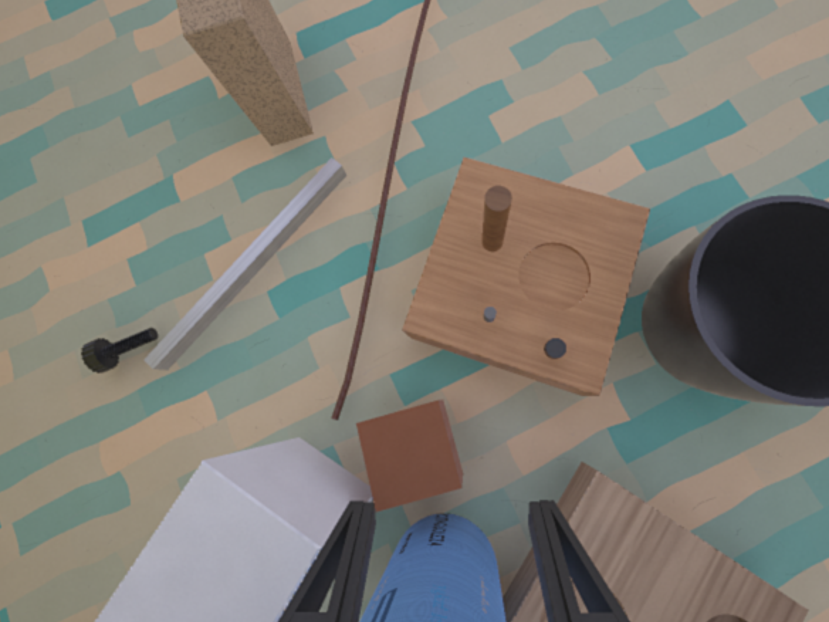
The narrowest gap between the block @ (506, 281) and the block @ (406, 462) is 1.0 in.
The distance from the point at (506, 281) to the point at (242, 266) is 6.0 in.
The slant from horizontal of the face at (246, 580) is 0°.
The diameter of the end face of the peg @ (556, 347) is 0.4 in.
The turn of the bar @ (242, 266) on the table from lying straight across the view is 49°.
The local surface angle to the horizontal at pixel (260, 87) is 90°.
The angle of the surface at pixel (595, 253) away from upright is 90°.
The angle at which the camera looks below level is 78°.
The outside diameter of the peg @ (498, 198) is 0.4 in.
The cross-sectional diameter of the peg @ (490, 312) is 0.2 in.
